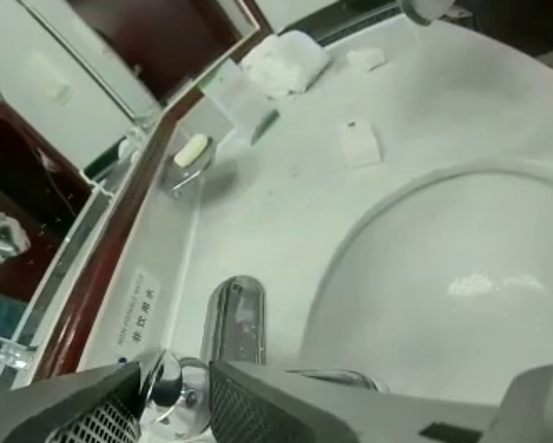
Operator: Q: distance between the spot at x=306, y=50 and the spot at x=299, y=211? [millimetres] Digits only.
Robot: 403
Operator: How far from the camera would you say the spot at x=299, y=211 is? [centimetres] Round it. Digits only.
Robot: 32
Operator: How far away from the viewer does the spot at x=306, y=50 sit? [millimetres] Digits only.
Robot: 514
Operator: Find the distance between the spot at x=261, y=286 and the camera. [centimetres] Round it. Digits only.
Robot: 26
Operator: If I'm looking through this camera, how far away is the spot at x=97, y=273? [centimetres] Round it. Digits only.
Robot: 19
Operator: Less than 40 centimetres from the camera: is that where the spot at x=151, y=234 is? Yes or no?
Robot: yes
